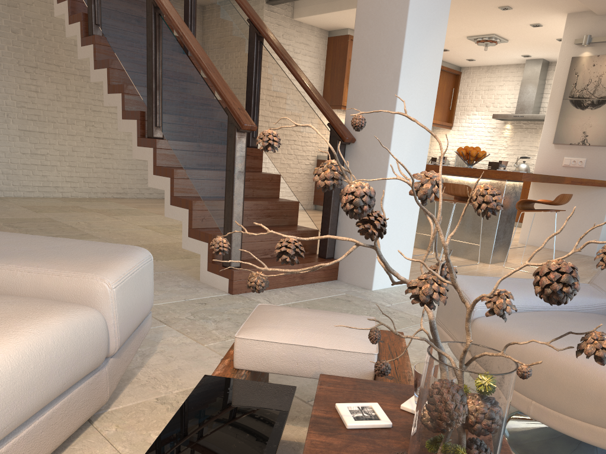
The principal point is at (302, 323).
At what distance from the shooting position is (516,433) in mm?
1837

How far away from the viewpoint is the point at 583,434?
1.44 meters

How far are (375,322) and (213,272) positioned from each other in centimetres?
198

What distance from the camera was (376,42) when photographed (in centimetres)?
343

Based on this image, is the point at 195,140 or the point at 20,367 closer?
the point at 20,367

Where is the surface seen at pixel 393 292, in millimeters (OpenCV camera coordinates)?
(664, -221, 3770)

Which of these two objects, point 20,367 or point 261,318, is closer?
point 20,367

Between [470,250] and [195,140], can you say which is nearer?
[195,140]

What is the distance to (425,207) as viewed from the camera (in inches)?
226

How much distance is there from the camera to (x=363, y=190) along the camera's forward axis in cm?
55

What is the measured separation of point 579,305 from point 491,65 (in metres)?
9.46

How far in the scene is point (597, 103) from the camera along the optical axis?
243 inches

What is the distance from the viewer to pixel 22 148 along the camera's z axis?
711 cm

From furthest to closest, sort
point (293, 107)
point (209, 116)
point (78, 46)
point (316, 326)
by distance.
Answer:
1. point (78, 46)
2. point (293, 107)
3. point (209, 116)
4. point (316, 326)

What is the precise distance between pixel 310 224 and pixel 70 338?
589 cm

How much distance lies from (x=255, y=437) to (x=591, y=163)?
266 inches

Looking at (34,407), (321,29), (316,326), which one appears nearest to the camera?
(34,407)

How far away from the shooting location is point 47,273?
1.63m

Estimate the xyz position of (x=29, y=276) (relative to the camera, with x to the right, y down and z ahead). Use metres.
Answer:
(-0.87, -0.15, 1.63)

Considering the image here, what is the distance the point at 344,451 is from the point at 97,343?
941mm

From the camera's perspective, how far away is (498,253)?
5.35 meters

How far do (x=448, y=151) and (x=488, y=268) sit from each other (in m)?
6.43

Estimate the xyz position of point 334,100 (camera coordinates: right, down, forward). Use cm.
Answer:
(51, -360, 833)
